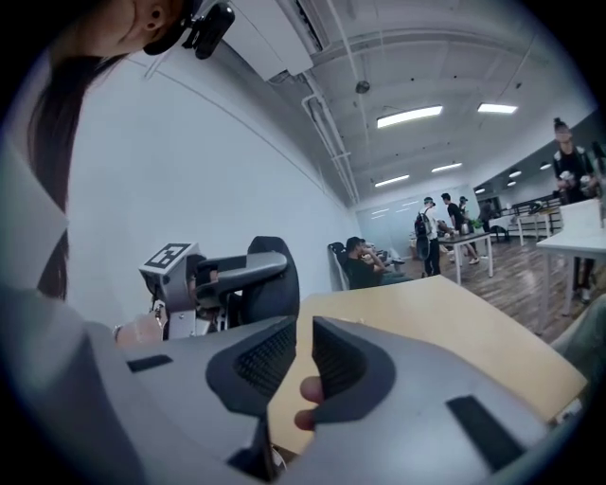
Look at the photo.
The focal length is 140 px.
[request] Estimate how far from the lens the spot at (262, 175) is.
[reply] about 37.3 inches
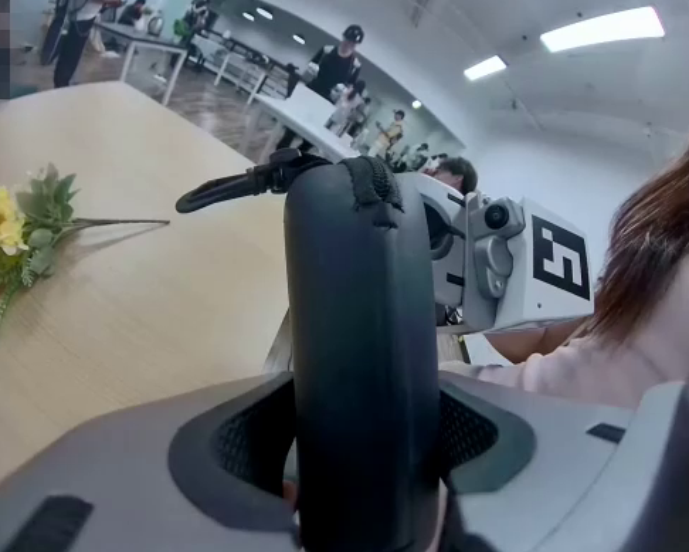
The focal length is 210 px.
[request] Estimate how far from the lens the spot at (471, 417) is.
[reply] about 2.5 inches
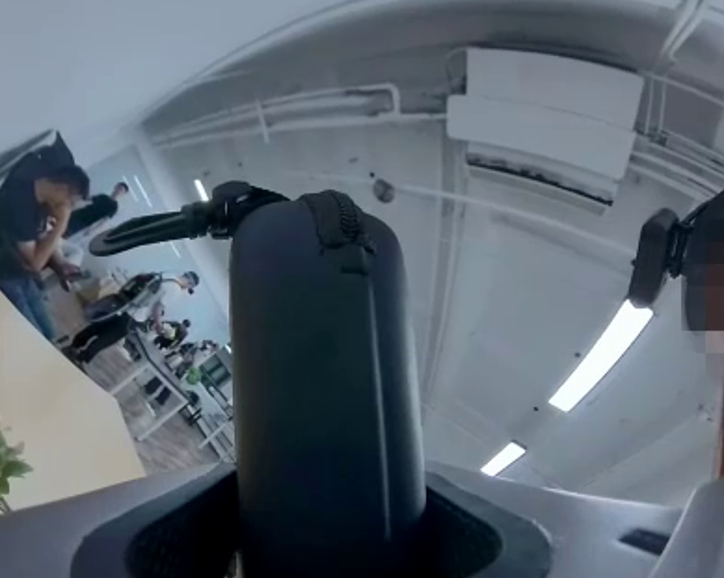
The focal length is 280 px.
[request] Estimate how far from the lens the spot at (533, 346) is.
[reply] about 100.3 inches
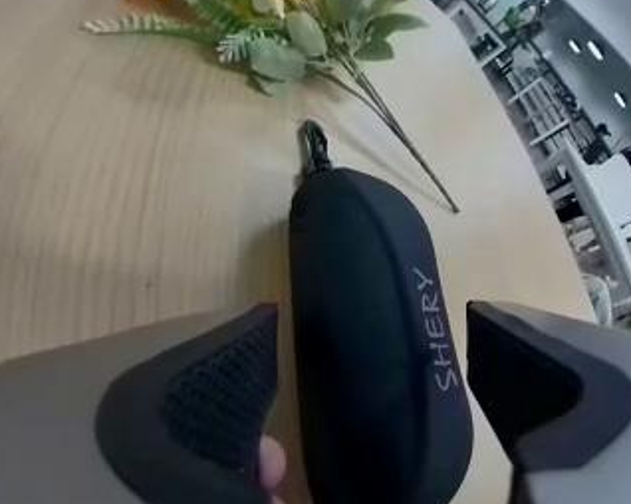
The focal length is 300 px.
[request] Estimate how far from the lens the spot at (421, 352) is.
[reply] about 4.4 inches
